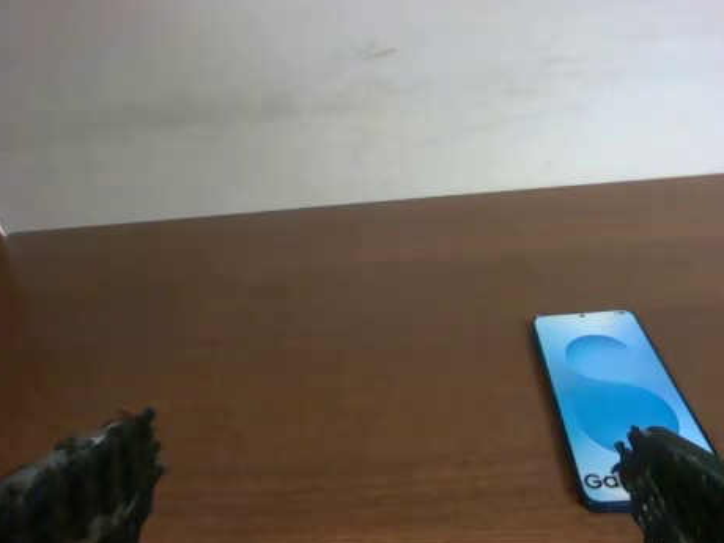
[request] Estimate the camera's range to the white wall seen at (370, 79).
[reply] Somewhere near 56.2 cm.
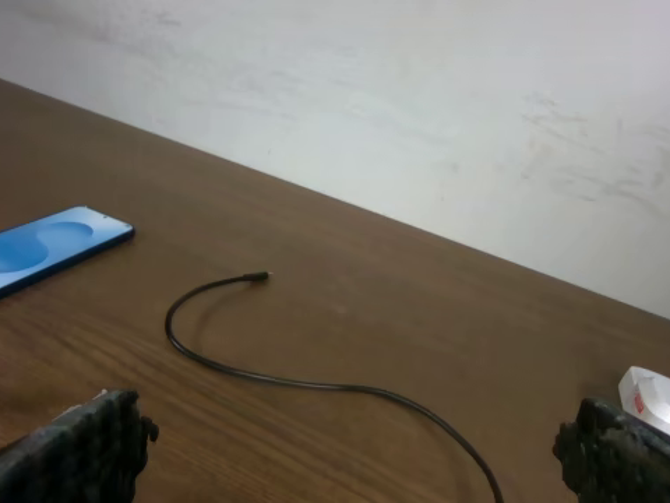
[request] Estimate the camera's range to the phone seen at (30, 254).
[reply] Somewhere near 39.8 cm.
